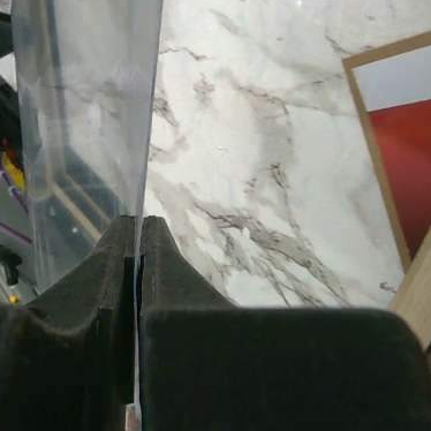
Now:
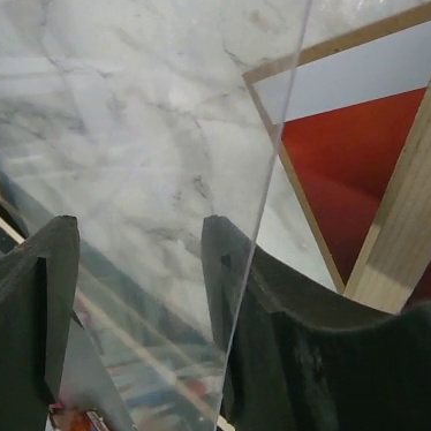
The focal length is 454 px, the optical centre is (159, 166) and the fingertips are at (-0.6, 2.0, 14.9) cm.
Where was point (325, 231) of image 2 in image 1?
[404, 222]
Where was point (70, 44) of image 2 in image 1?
[168, 26]
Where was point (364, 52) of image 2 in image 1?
out of view
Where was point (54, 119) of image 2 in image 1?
[137, 99]
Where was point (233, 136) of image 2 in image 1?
[321, 124]
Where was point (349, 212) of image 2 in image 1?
out of view
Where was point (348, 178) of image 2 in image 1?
out of view
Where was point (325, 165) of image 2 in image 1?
[416, 155]
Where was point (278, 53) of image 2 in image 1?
[381, 41]
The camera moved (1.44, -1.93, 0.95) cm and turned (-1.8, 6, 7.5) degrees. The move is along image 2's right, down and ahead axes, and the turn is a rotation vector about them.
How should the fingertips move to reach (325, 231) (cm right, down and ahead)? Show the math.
In image 1: (404, 222)
Lens distortion: small
Corrected for the turn = (404, 222) rotated by (1.8, -6, -7.5) degrees = (349, 177)
Disparity in y = 177 − 231 = -54 px
Pixels from centre = 177 − 166 = 11 px
Depth = (focal length × move down − pixels from centre × move ahead) / disparity = (454 × (-1.93) − 11 × 0.95) / (-54) = (-876.22 − 10.45) / (-54) = -886.67 / (-54) = 16.4 cm
Right of the camera = (x − centre x) × depth / focal length = (325 − 159) × 16.4 / 454 = 6.0 cm
Down from the camera = (y − centre y) × depth / focal length = (231 − 166) × 16.4 / 454 = 2.3 cm
From the fingertips = (right, down, depth) − fingertips = (6.0, 2.3, 16.4) − (-0.6, 2.0, 14.9) = (6.6, 0.3, 1.5) cm
Between the fingers? no
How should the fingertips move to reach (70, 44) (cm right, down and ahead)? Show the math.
In image 1: (168, 26)
Lens distortion: small
Corrected for the turn = (168, 26) rotated by (1.8, -6, -7.5) degrees = (101, 13)
Disparity in x = 101 − 70 = 31 px
Pixels from centre = 101 − 159 = -58 px
Depth = (focal length × move right − pixels from centre × move ahead) / disparity = (454 × 1.44 − (-58) × 0.95) / 31 = (653.76 − (-55.1)) / 31 = 708.86 / 31 = 22.9 cm
Right of the camera = (x − centre x) × depth / focal length = (70 − 159) × 22.9 / 454 = -4.5 cm
Down from the camera = (y − centre y) × depth / focal length = (44 − 166) × 22.9 / 454 = -6.2 cm
From the fingertips = (right, down, depth) − fingertips = (-4.5, -6.2, 22.9) − (-0.6, 2.0, 14.9) = (-3.9, -8.2, 8.0) cm
Between the fingers? no
